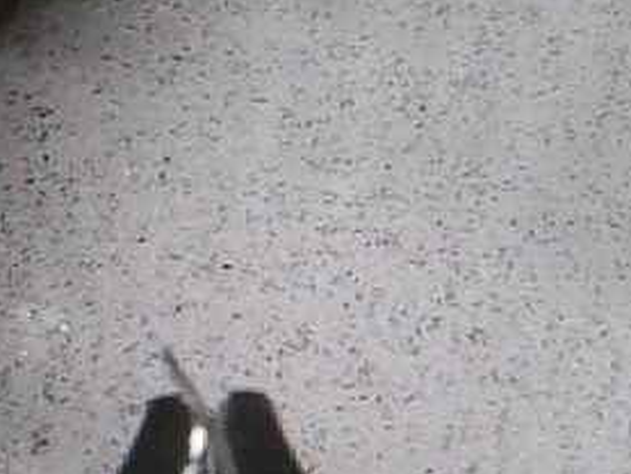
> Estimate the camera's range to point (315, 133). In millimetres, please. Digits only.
314
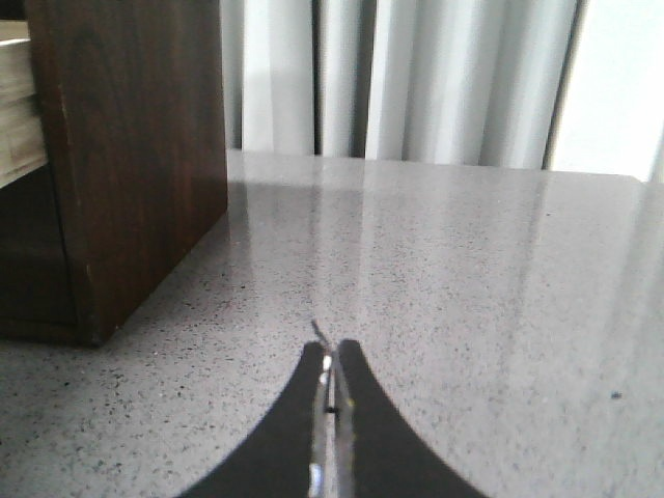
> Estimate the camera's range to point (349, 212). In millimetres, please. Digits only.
546
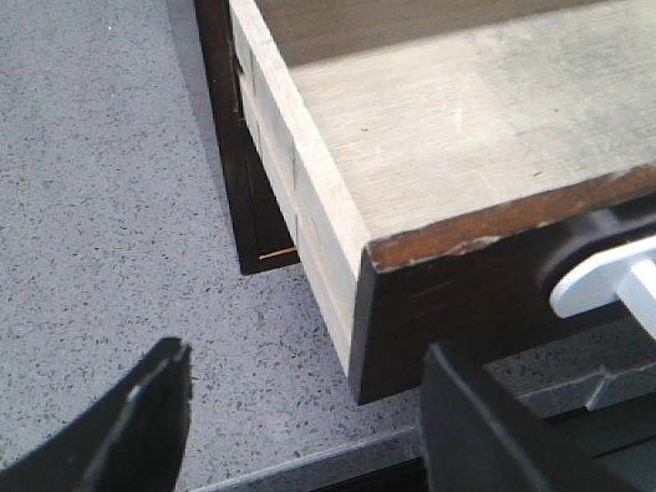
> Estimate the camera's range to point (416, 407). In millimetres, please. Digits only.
322
